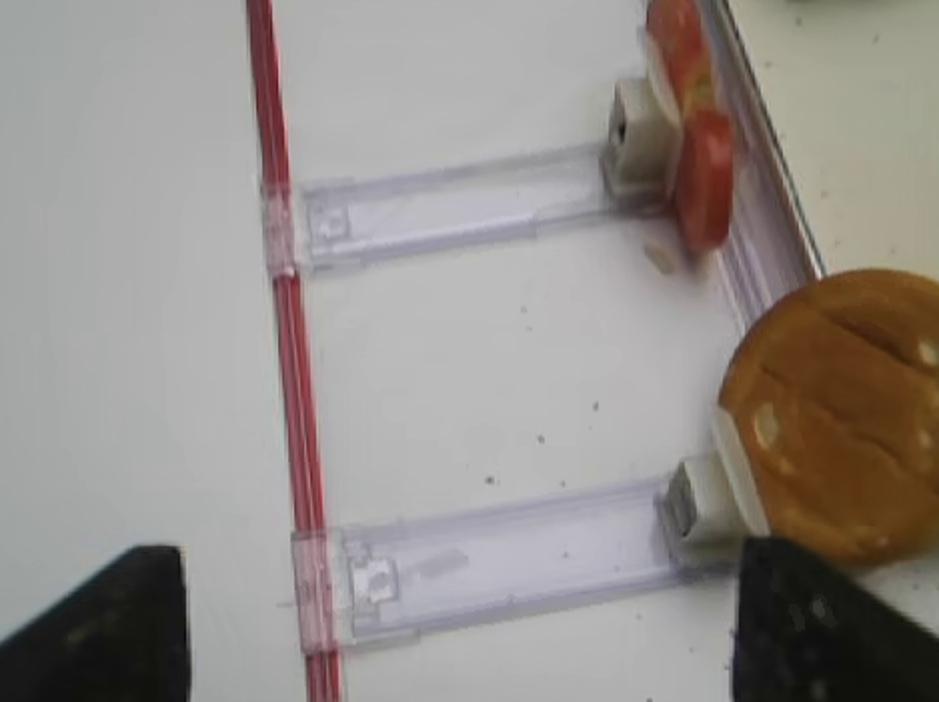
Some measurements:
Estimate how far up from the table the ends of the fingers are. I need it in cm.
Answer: 19.6
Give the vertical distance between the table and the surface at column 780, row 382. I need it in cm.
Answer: 3.4
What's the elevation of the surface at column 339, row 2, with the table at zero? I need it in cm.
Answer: 0.0
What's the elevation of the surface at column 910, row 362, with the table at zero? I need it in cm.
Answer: 6.1
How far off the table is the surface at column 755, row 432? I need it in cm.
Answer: 2.5
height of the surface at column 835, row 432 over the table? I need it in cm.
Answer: 4.3
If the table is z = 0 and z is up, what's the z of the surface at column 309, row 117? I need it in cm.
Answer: 0.0
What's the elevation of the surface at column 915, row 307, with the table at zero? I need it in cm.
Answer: 6.4
